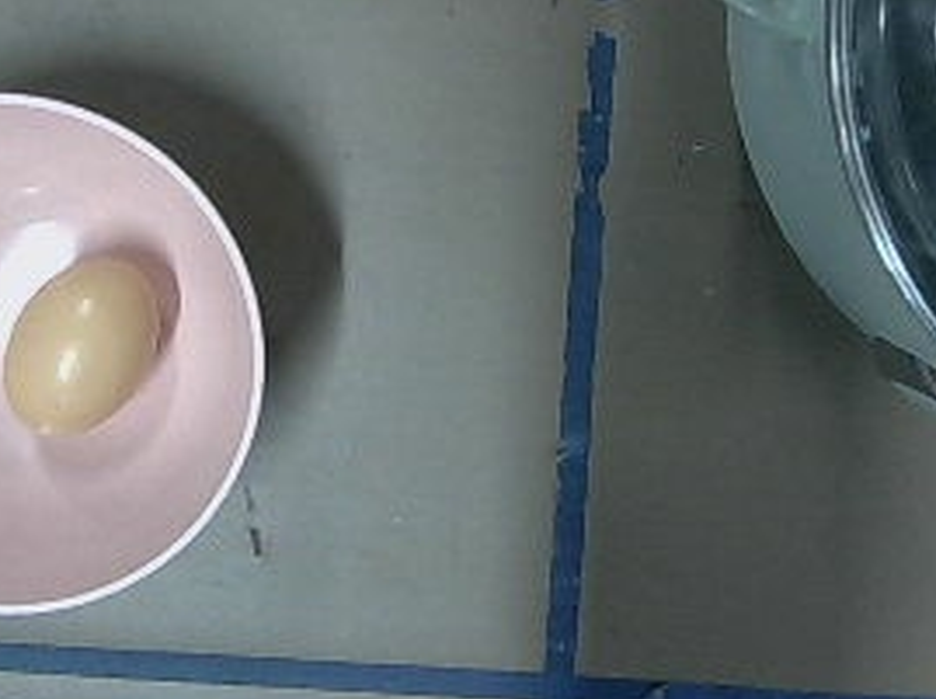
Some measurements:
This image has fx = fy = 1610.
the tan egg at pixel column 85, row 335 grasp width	6 cm.
